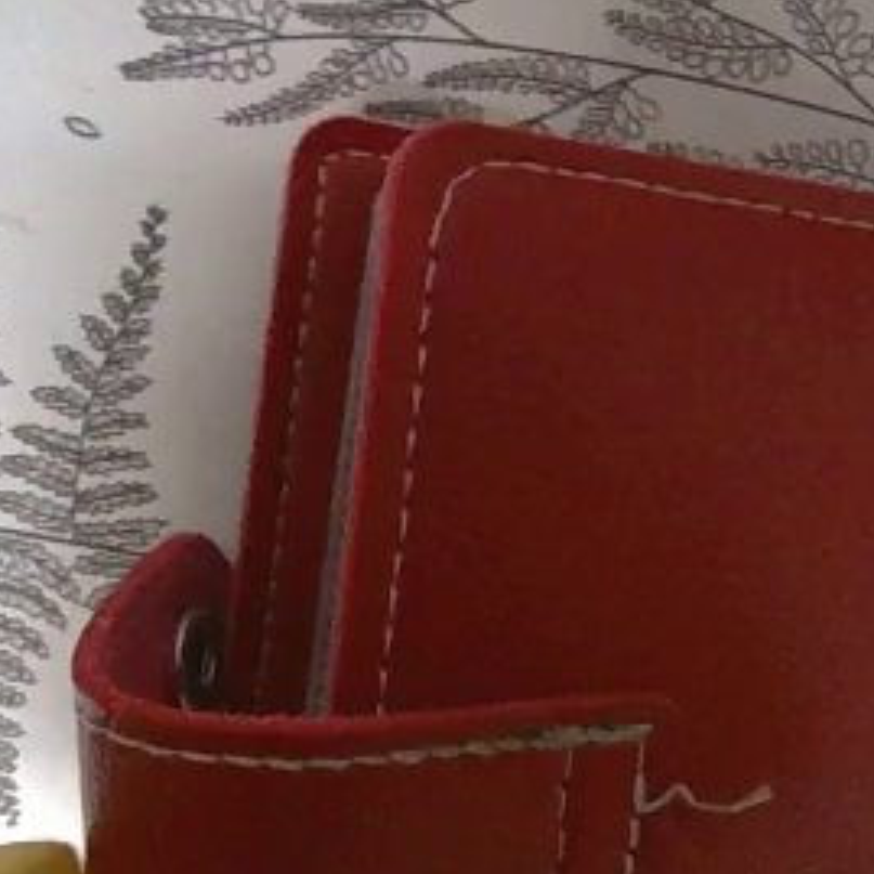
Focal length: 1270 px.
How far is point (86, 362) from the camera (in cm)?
12.1
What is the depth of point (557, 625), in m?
0.09
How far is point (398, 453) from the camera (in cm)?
8.2
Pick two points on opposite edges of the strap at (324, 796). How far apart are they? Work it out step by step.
Actual size ≈ 3.7 cm
Edges: (84, 765), (638, 838)
Apparent size = √((638 - 84)² + (838 - 765)²) = 559 px
